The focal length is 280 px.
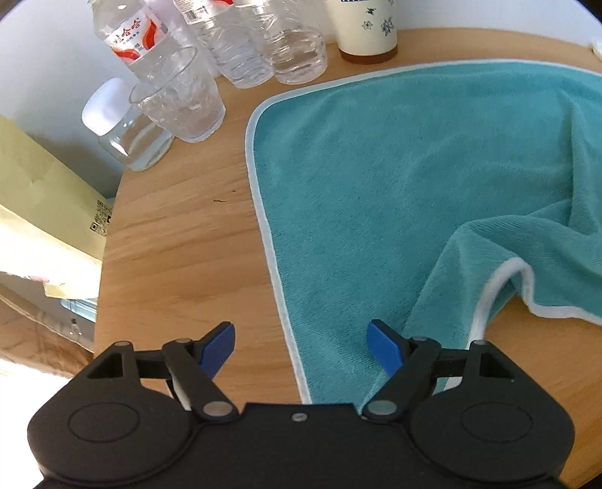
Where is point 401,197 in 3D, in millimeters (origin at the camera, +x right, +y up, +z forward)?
(78, 42, 206)

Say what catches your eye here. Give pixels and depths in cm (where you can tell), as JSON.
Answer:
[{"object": "glass", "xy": [180, 101]}, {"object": "teal towel", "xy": [394, 196], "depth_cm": 20.8}, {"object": "patterned cup", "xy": [365, 27], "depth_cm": 21.5}, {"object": "round wooden table", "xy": [180, 244], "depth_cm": 25.2}]

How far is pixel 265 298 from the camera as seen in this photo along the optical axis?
212 millimetres

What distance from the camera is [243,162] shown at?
266 millimetres

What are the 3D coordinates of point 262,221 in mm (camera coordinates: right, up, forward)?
(-33, 25, 234)

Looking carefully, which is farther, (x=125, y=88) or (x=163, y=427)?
(x=125, y=88)

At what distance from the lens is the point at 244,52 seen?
24.7 cm

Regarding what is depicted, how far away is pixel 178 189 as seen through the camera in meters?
0.278

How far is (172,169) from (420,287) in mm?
286

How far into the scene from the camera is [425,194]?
0.201 metres

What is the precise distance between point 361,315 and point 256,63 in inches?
11.30

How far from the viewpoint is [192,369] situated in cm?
7.6

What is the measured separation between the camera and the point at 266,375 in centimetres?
19.1

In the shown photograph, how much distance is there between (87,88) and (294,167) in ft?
1.167

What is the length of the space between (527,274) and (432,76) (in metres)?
0.231

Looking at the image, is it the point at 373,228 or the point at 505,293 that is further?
the point at 373,228

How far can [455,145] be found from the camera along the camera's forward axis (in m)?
0.207

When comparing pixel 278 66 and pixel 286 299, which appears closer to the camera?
pixel 286 299
